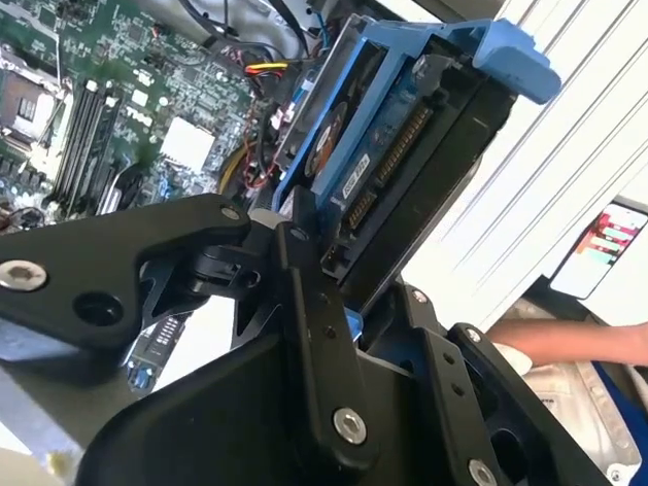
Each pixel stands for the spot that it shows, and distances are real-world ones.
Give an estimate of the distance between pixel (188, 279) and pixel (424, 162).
Close to 65mm.

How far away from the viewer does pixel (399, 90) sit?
Depth: 123mm.

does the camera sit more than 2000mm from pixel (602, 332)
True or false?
False

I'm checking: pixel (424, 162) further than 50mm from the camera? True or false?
True

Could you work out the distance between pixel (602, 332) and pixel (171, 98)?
Just about 764mm.

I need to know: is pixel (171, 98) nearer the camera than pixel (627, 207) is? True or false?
True

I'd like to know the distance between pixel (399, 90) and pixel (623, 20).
Roughly 415mm in a straight line.

